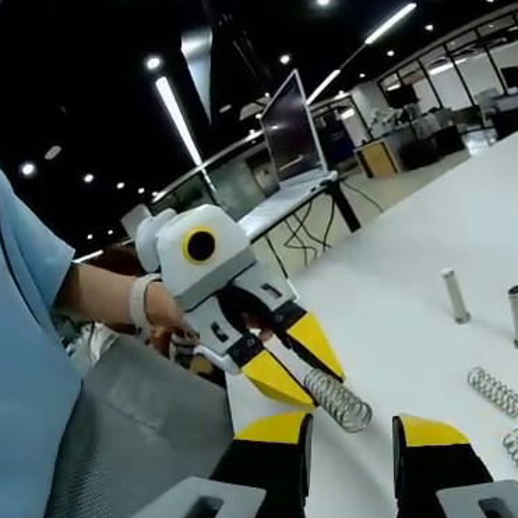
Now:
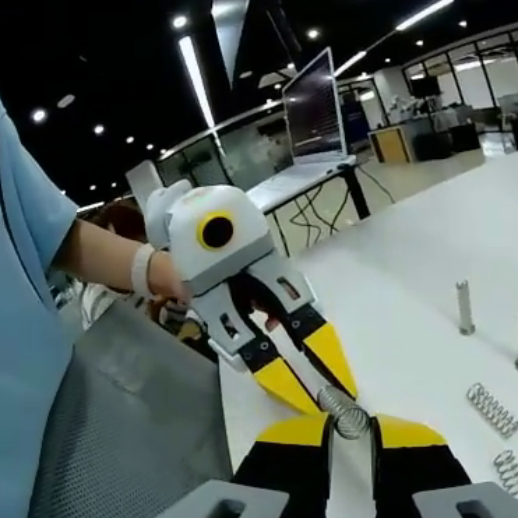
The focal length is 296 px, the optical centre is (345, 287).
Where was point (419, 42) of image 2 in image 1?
[390, 52]
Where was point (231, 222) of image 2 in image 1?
[212, 235]
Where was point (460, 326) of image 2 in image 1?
[454, 315]
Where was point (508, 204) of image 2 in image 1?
[492, 194]
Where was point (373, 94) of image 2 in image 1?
[353, 111]
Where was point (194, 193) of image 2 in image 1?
[179, 217]
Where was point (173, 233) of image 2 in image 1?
[162, 253]
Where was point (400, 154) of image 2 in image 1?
[387, 166]
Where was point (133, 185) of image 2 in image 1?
[129, 230]
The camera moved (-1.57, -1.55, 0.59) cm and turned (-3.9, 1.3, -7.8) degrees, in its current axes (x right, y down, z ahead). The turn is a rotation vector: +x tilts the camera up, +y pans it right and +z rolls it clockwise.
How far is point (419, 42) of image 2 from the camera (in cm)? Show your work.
Match in image 1: (390, 52)
Lens distortion: too large to triangulate
Depth ≈ 424.0 cm
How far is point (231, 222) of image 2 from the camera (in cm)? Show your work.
Match in image 1: (212, 235)
Lens distortion: too large to triangulate
Depth ≈ 18.1 cm
